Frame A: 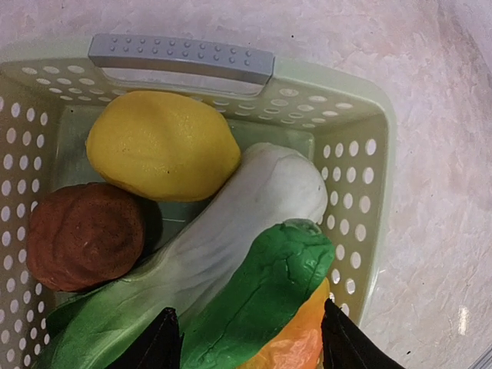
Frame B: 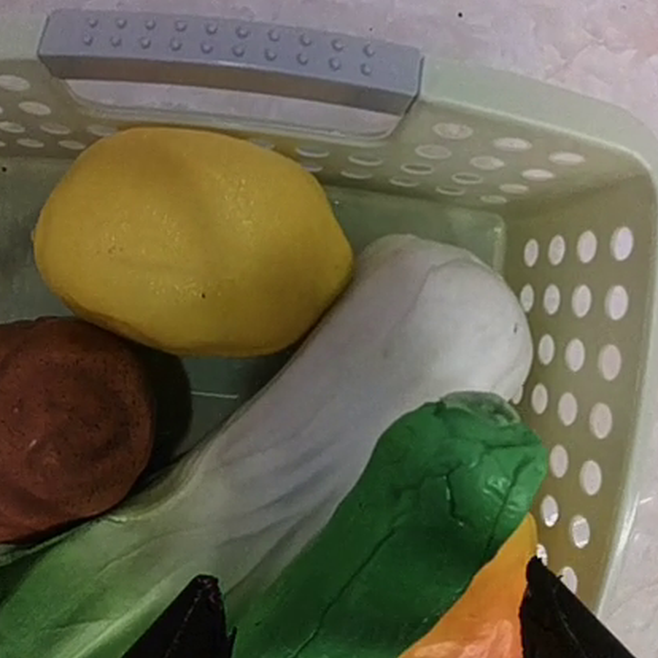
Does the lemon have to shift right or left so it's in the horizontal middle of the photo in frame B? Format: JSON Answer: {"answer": "right"}
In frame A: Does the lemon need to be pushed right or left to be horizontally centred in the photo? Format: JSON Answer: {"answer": "right"}
